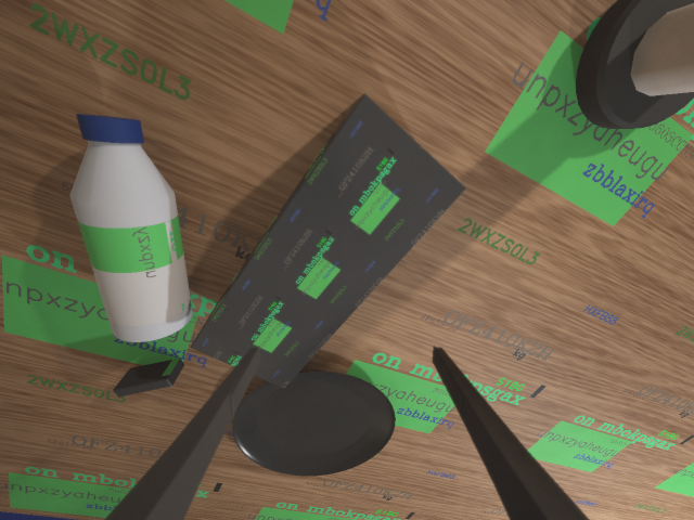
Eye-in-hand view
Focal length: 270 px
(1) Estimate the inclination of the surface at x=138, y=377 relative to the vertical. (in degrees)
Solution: About 0°.
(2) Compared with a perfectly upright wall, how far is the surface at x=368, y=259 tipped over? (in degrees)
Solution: About 90°.
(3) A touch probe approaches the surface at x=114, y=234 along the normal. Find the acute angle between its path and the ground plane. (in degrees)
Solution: About 79°.
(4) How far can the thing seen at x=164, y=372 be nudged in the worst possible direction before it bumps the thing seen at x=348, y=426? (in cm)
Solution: About 7 cm.
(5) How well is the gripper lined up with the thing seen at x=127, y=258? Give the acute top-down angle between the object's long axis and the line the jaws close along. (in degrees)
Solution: About 83°.
